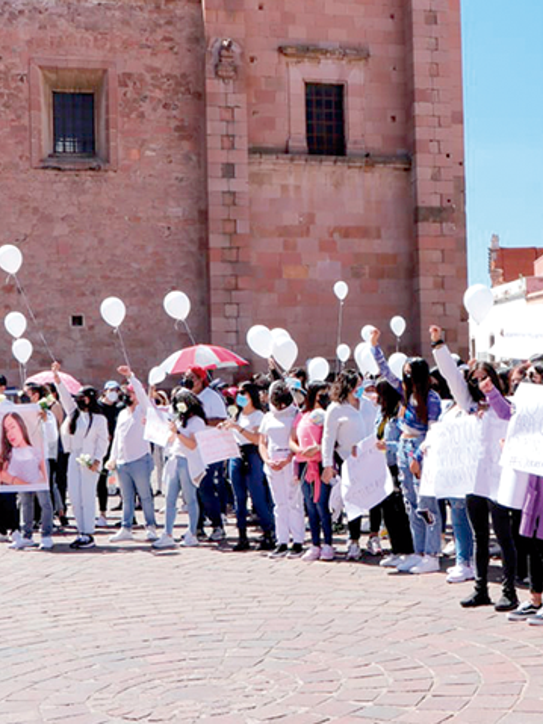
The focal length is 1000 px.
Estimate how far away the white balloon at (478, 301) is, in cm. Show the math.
Endpoints: (479, 283), (479, 324)
Physical size ≈ 35.5 cm
Size in the image = 324 − 283 = 41 px
Depth = focal length × physical size ÷ size in the image = 1000 × 35.5 ÷ 41 = 865.9 cm
